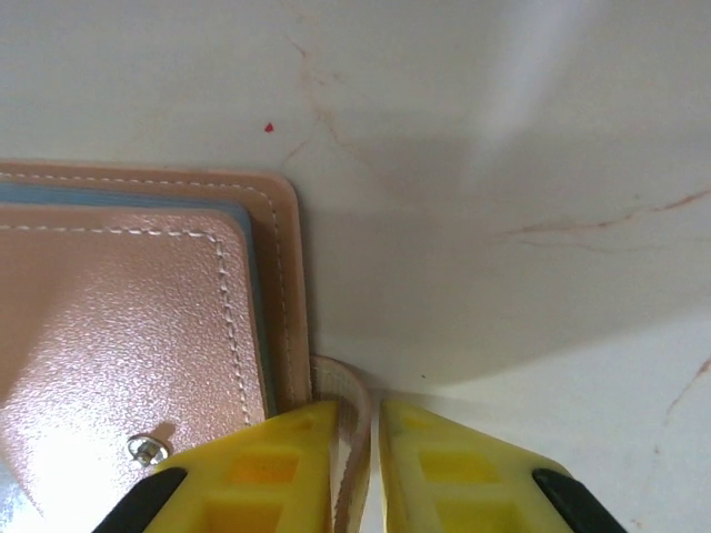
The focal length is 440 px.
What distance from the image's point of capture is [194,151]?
0.08 meters

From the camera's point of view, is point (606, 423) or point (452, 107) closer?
point (452, 107)

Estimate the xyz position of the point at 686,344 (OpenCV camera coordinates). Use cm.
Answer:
(6.0, 1.4, 7.7)

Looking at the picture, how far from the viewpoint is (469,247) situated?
7.5cm

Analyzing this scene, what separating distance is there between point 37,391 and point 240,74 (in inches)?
2.97

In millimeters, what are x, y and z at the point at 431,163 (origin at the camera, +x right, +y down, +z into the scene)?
(13, -16, 70)

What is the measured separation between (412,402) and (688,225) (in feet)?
0.20

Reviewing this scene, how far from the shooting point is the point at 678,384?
0.268 ft

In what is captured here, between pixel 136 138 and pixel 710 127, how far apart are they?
0.09m

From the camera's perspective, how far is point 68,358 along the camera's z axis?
0.271ft

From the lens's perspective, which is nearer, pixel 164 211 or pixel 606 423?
pixel 164 211

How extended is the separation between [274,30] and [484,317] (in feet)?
0.20

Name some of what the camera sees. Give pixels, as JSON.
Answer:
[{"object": "little strap", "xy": [347, 431]}]

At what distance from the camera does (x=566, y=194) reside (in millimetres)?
69

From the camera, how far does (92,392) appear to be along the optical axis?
8.6cm

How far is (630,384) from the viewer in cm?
8.3

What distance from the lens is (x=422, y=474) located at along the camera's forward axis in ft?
0.20
